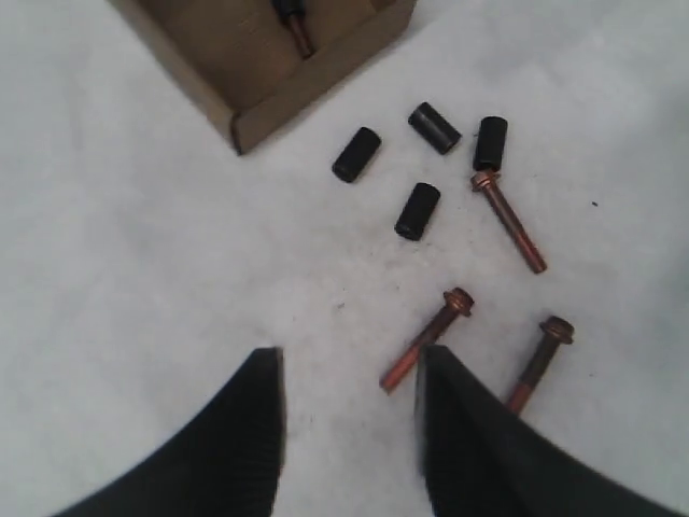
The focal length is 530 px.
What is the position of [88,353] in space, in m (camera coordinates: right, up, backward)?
(-0.157, -0.073, -0.329)

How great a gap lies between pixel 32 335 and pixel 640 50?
0.49m

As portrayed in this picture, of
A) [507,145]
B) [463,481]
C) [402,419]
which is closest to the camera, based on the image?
[463,481]

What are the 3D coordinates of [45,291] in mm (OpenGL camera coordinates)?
(-187, -35, -335)

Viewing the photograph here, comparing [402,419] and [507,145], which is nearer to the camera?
[402,419]

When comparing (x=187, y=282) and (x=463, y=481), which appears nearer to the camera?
(x=463, y=481)

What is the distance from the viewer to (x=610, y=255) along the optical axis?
39.0 centimetres

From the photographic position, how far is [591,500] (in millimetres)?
62

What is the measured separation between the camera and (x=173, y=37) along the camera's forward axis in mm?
387

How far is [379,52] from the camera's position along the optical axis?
0.40 meters

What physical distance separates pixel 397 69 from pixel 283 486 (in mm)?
300

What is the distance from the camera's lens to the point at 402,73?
0.41m

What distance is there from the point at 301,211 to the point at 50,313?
170 millimetres

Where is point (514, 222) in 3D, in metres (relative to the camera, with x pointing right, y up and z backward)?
(0.119, 0.009, -0.377)

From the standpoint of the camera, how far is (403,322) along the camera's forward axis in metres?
0.36

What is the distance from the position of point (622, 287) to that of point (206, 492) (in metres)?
0.39

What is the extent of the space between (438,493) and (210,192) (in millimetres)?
297

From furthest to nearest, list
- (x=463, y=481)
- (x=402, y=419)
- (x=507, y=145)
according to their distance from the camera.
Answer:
(x=507, y=145) → (x=402, y=419) → (x=463, y=481)

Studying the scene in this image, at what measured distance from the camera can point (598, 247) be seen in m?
0.39

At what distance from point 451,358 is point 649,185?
373 mm

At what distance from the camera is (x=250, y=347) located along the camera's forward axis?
342 millimetres

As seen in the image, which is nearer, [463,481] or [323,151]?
[463,481]

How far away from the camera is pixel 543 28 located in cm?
43.3
